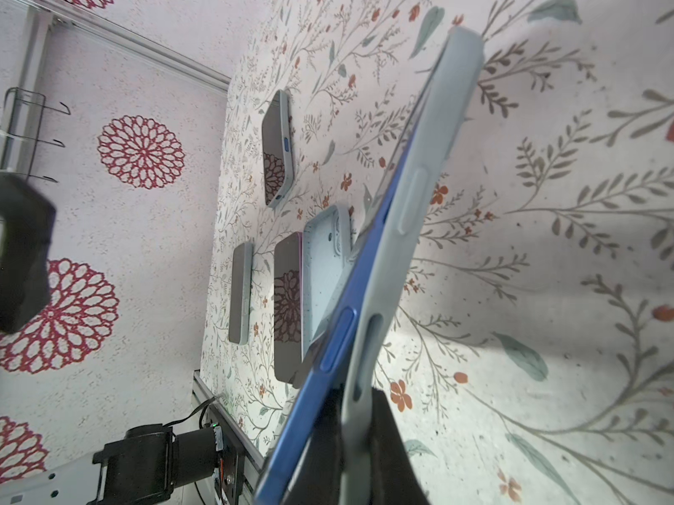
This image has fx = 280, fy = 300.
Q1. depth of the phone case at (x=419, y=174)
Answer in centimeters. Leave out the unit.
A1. 7.6

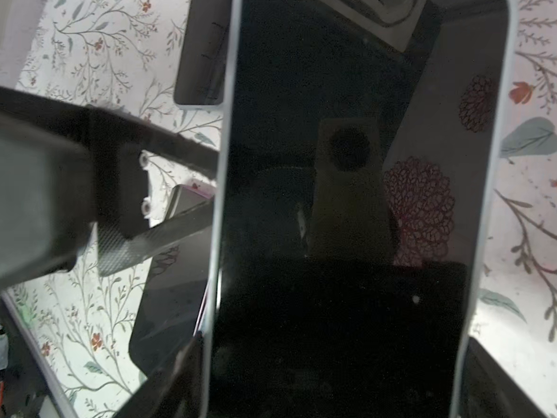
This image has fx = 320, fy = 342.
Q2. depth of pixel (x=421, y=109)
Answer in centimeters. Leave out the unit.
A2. 7.6

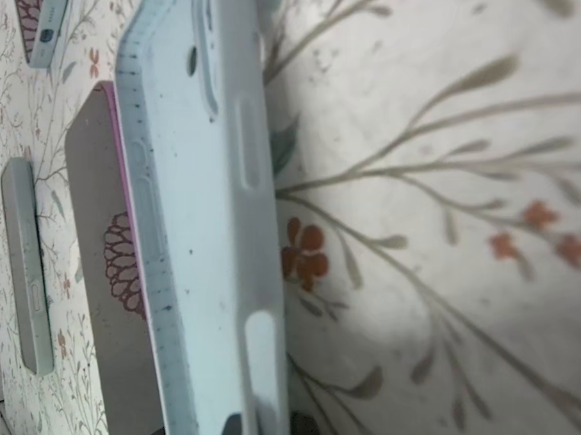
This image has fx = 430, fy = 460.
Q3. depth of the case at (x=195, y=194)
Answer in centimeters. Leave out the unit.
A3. 12.1

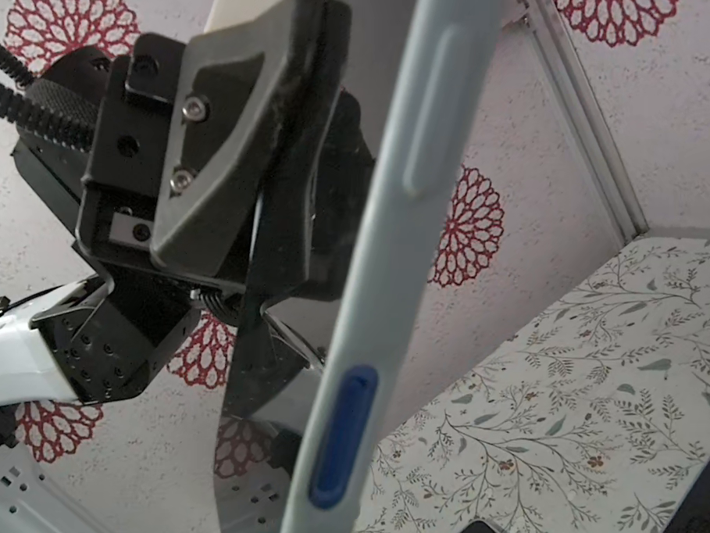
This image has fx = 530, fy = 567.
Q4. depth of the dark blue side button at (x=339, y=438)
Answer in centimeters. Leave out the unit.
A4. 6.8

